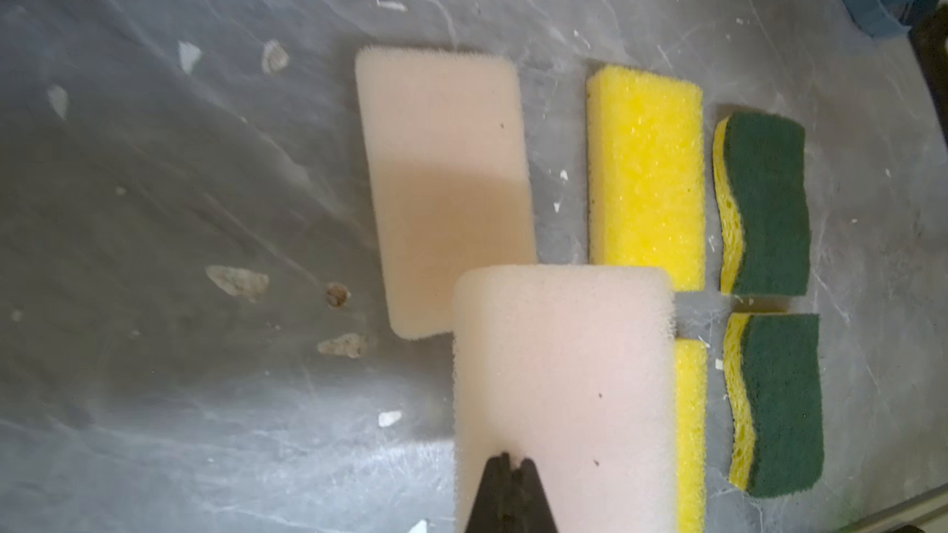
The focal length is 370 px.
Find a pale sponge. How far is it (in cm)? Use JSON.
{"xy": [440, 107], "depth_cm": 15.9}
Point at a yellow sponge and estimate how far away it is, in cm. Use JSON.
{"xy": [645, 109], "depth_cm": 20.4}
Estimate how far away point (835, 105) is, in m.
0.304
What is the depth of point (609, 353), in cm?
10.0
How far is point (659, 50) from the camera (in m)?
0.235
